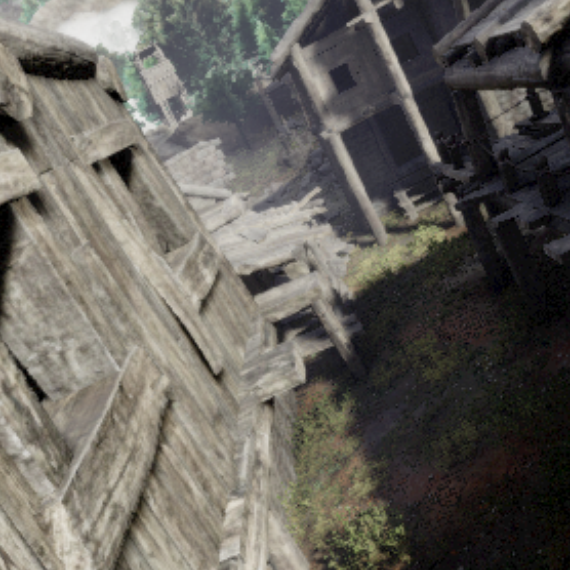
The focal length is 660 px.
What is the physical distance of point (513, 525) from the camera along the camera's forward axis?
388 inches

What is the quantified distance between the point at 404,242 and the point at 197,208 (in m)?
7.90

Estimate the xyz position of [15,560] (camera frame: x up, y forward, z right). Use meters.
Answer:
(-0.76, 2.03, -0.76)

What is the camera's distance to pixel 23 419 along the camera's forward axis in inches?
88.8

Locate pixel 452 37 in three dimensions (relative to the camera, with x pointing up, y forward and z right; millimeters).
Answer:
(4545, 11388, 3061)

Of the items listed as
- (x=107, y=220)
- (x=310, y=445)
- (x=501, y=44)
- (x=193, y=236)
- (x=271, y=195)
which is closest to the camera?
(x=107, y=220)

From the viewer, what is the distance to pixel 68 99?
4.50m

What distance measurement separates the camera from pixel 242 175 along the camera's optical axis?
44040 mm

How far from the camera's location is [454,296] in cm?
1690

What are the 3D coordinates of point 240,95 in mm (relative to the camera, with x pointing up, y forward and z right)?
(15992, 52789, -3669)

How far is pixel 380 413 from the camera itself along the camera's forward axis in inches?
597

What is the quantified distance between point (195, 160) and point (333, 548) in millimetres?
23730

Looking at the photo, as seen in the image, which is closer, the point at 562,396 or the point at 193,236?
the point at 193,236

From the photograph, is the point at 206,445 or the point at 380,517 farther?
the point at 380,517

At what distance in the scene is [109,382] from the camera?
305 cm

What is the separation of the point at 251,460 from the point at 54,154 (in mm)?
2076

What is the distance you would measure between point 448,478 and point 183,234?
824 cm

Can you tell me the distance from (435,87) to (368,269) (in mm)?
7921

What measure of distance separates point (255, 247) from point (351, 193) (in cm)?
961

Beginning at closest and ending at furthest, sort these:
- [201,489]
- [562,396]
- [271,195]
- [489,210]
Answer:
[201,489] < [562,396] < [489,210] < [271,195]

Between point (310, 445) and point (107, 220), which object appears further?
point (310, 445)

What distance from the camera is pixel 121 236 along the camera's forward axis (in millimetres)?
4023

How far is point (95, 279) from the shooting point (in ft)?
11.0
